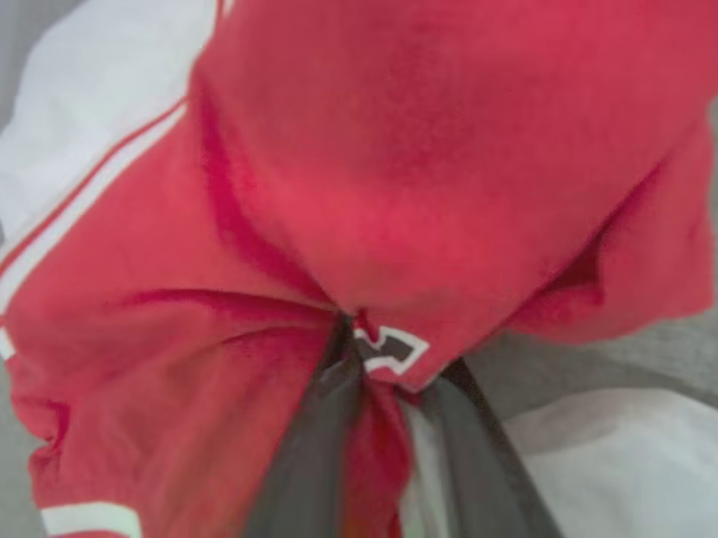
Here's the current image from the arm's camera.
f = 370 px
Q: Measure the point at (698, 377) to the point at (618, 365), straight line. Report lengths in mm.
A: 21 mm
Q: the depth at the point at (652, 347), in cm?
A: 9.2 cm
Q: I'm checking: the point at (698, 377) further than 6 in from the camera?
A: no
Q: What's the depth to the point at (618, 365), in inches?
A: 3.7 in
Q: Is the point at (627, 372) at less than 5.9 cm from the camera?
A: no
